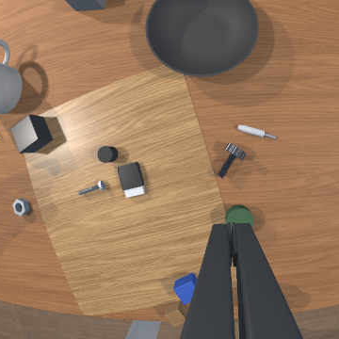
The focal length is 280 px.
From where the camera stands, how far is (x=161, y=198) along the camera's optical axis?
1.297 feet

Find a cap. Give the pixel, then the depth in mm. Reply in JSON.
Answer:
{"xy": [107, 153], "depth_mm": 377}

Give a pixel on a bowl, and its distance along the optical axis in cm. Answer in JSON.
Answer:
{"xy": [201, 34], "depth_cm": 36.5}

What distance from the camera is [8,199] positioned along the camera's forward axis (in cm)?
43.9

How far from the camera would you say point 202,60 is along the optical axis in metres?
0.367

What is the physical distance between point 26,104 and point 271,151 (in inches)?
15.74

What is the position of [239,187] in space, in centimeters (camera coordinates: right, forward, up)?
(9.8, 37.9, -2.5)

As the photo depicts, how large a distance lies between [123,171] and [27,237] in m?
0.227

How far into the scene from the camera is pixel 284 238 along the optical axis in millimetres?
374

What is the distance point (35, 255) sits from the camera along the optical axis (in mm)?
439

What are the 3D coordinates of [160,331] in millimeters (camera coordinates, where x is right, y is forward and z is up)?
(-67, 1326, -881)

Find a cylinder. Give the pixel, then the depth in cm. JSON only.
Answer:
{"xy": [239, 215], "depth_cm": 35.5}

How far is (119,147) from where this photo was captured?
0.399 metres

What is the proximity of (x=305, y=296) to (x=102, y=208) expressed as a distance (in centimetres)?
35.3

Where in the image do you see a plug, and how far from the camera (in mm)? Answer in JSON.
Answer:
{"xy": [254, 131], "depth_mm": 361}

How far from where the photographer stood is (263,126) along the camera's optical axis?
368mm

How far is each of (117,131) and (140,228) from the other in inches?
5.77

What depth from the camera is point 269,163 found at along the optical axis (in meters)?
0.370

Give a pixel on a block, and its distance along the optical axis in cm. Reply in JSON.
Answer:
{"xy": [186, 287], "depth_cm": 36.8}

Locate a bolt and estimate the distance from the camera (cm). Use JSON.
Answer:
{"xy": [232, 155], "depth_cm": 35.8}
